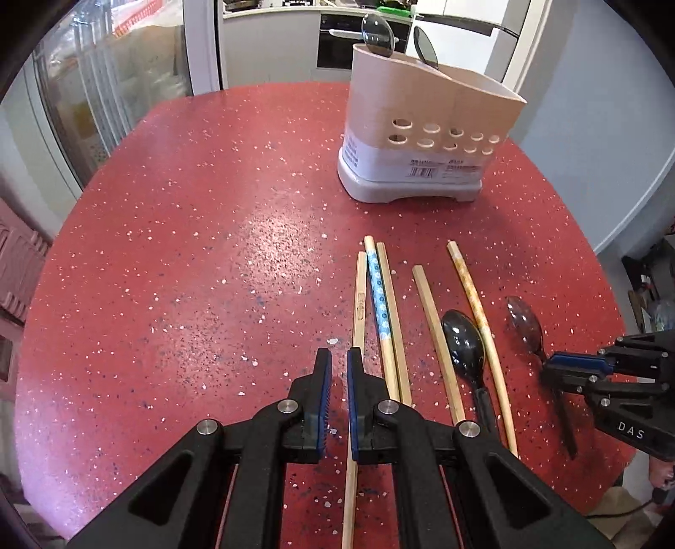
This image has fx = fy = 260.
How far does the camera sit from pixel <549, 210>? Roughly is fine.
11 in, roughly.
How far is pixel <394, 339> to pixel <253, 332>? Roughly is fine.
approx 4 in
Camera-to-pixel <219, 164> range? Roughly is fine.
The depth is 10 in.
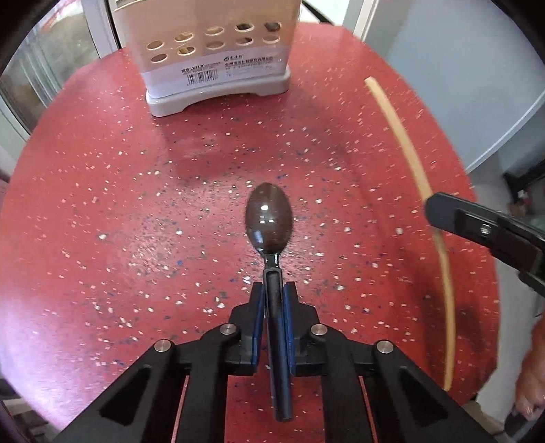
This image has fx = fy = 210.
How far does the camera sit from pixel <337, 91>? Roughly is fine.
9 in, roughly.
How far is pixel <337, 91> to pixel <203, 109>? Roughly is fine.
approx 6 in
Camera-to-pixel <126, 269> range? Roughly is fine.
The depth is 5 in.
